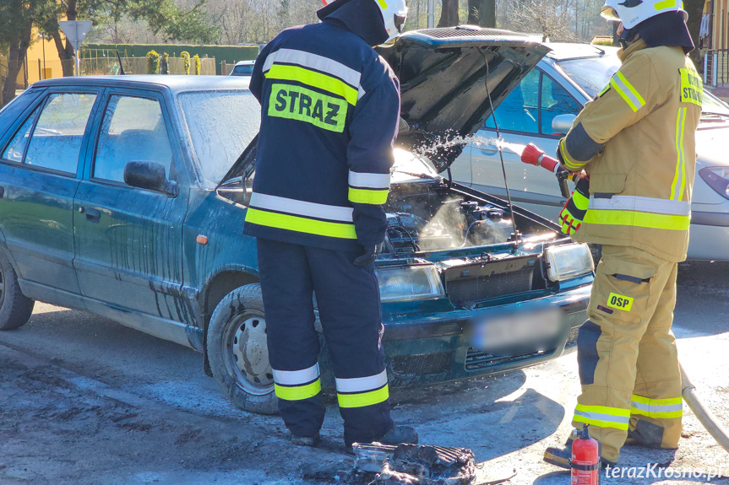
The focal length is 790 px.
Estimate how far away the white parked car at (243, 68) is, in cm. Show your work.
Edges: (229, 74), (254, 61)
Real size: about 43.2 cm
Size in pixels = sqrt((254 - 229)^2 + (74 - 61)^2) = 28 px
Distance = focal length * real size / size in pixels = 790 * 43.2 / 28 = 1218.9 cm
